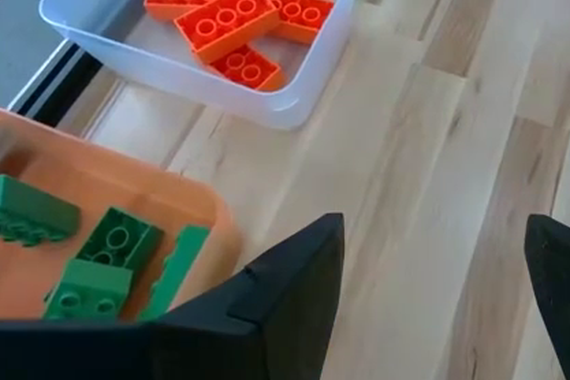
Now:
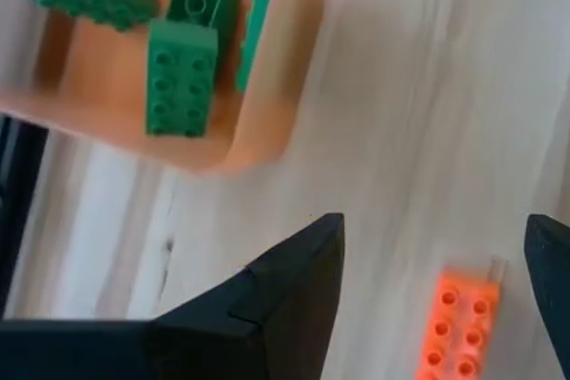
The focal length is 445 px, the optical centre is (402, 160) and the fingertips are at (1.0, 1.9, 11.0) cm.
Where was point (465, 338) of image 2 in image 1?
out of view
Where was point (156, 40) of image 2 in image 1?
[67, 283]
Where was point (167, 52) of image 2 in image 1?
[75, 295]
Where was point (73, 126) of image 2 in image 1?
out of view
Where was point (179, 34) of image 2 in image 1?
[94, 277]
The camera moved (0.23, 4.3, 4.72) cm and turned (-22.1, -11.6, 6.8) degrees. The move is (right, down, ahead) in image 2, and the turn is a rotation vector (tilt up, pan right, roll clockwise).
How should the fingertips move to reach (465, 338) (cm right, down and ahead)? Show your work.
Same point in image 1: out of view, so can't triangulate
Depth by eye ≈ 22.1 cm
Right of the camera = (x − centre x) × depth ÷ focal length = (465 − 402) × 22.1 ÷ 445 = 3.1 cm
Down from the camera = (y − centre y) × depth ÷ focal length = (338 − 160) × 22.1 ÷ 445 = 8.8 cm
From the fingertips = (right, down, depth) − fingertips = (3.1, 8.8, 22.1) − (1.0, 1.9, 11.0) = (2.1, 6.9, 11.1) cm
Between the fingers? no
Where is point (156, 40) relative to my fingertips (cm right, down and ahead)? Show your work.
Same point in image 1: (67, 283)
Lens distortion: small
Without the rotation = (67, 283) rotated by (22.1, 11.6, -6.8) degrees = (205, 132)
Parallax in y = 132 − 40 = 92 px
Pixels from centre = 132 − 160 = -28 px
Depth = (focal length × move down − pixels from centre × move ahead) ÷ parallax = (445 × 4.3 − (-28) × 4.72) ÷ 92 = (1913.5 − (-132.16)) ÷ 92 = 2045.66 ÷ 92 = 22.2 cm
Right of the camera = (x − centre x) × depth ÷ focal length = (156 − 402) × 22.2 ÷ 445 = -12.3 cm
Down from the camera = (y − centre y) × depth ÷ focal length = (40 − 160) × 22.2 ÷ 445 = -6.0 cm
From the fingertips = (right, down, depth) − fingertips = (-12.3, -6.0, 22.2) − (1.0, 1.9, 11.0) = (-13.3, -7.9, 11.2) cm
Between the fingers? no
